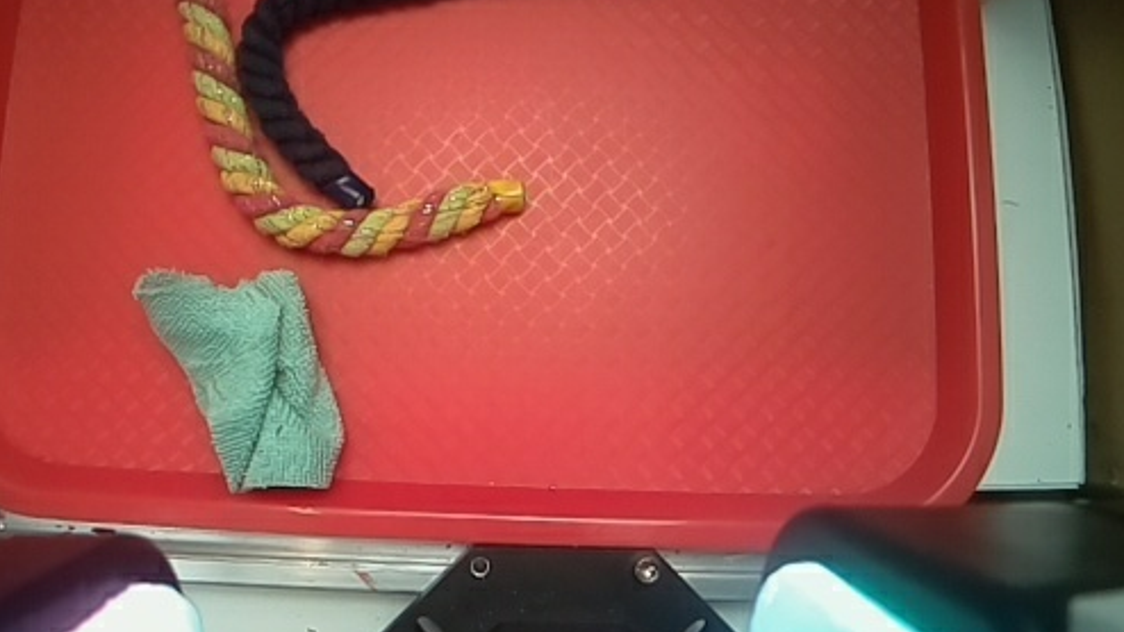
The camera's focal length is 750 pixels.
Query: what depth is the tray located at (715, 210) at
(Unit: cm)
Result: approx. 27.7 cm
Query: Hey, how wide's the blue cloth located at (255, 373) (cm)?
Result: approx. 4.7 cm
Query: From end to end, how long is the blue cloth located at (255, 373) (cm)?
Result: approx. 8.1 cm
